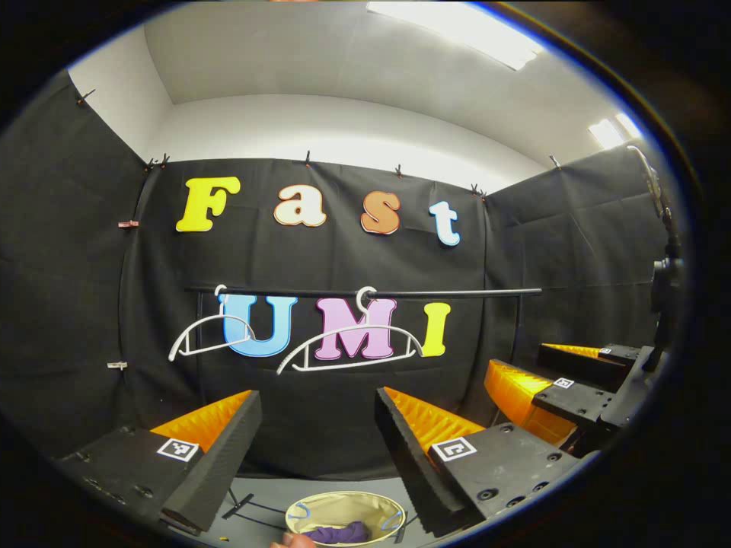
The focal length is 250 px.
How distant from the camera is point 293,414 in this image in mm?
866

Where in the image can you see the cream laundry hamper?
(343, 506)

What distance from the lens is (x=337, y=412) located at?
36.36 inches

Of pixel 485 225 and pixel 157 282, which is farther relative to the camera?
pixel 485 225

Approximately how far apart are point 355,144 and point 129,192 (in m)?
1.539

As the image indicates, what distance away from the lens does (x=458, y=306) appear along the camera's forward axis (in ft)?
3.849

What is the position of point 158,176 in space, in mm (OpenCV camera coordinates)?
(-1033, -604, 816)

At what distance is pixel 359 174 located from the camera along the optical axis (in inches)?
46.38

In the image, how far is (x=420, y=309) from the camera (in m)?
1.108

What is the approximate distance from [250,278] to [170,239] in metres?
0.451

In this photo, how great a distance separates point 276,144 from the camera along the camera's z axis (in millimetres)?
1450

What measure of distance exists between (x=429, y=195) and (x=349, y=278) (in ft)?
2.315

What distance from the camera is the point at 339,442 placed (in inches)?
35.52

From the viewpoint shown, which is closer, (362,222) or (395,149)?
(362,222)

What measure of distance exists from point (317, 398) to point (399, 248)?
0.866 metres

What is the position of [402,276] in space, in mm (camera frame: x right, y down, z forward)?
(175, 14, 1137)

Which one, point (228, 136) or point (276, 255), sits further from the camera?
point (228, 136)

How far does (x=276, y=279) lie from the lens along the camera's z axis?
3.187ft
